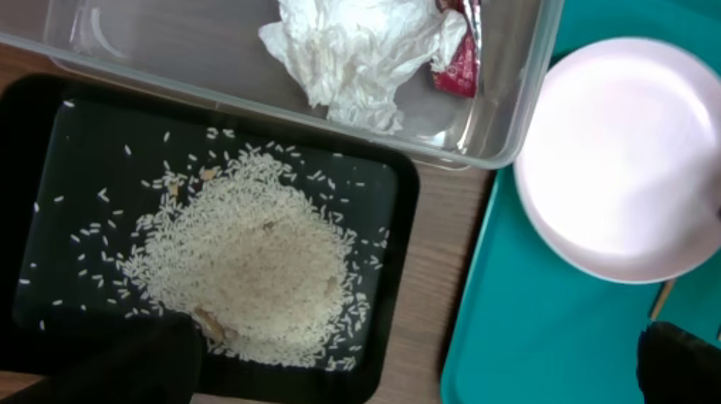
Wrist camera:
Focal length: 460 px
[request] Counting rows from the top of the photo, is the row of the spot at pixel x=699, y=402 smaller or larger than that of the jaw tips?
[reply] Larger
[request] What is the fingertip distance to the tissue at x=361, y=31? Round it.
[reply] 0.27m
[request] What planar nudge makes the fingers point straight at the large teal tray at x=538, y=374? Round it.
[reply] Right by 0.10m, down by 0.25m
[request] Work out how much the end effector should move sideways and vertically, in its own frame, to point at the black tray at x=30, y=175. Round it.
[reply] Left by 0.27m, down by 0.06m
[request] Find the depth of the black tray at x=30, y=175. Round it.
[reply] 0.31m
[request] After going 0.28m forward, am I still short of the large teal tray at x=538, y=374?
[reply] No
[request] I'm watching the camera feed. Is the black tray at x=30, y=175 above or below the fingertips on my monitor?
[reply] Above
